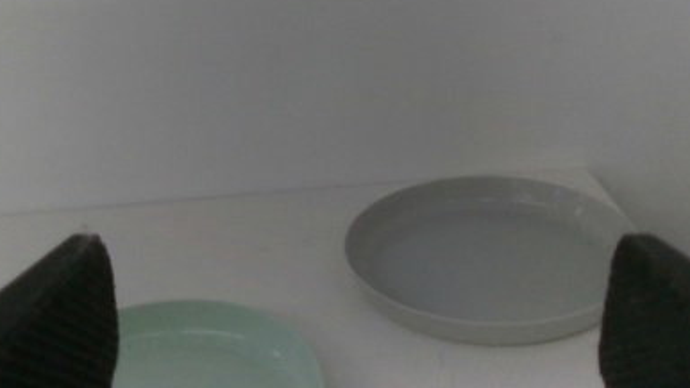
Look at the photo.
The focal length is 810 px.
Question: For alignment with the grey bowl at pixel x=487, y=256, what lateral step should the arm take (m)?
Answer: 0.11 meters to the right

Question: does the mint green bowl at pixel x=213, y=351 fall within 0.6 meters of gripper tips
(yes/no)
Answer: Yes

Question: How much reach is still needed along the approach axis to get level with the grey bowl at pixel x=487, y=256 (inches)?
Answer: 15 inches

